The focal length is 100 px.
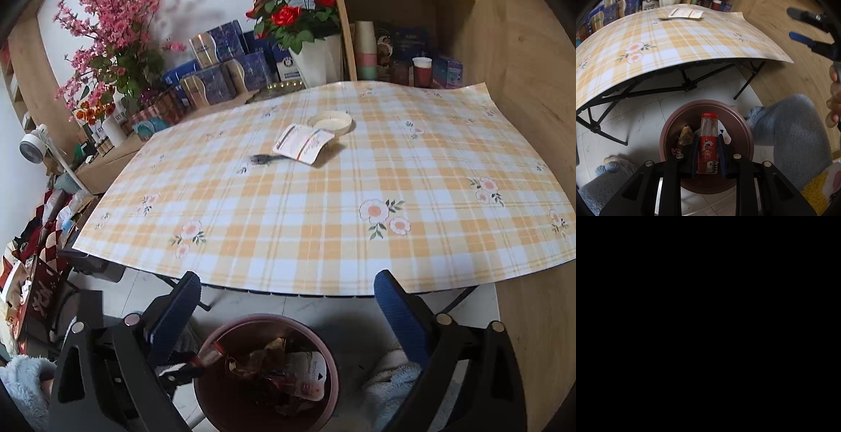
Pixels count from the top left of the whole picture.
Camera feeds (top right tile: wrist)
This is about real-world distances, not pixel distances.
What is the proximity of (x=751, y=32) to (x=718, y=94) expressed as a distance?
0.491 metres

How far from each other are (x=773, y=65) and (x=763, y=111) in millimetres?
512

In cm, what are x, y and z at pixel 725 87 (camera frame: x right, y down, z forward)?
(14.4, -18.1, 79.1)

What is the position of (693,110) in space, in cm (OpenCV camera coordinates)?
(-4.1, 0.1, 30.2)

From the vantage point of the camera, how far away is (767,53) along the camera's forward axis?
0.252 meters

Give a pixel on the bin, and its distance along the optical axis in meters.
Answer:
(743, 126), 0.295 meters

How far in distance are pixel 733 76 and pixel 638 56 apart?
2.840ft

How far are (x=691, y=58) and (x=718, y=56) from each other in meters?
0.047

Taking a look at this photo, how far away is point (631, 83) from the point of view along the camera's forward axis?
0.333ft

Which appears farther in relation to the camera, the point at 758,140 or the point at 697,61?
the point at 758,140

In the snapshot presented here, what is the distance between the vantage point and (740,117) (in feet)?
0.975

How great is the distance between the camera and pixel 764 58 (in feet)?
0.708

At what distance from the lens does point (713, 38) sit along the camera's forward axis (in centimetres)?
18.3

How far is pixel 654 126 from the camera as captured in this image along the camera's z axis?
530 mm

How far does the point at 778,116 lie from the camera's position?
265 mm

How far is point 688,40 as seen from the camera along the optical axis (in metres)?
0.155

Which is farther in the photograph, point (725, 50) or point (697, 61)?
point (725, 50)

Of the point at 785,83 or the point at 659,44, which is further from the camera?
the point at 785,83

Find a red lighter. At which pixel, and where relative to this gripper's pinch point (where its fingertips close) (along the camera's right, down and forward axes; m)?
[708, 142], offset (0.001, 0.002, -0.016)
